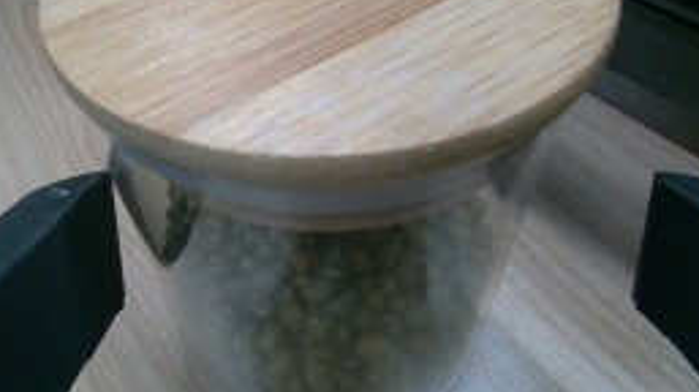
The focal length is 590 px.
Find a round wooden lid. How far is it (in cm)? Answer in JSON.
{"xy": [330, 14], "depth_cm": 7.9}
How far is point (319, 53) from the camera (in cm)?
7.4
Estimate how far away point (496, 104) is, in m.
0.066
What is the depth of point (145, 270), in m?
0.173
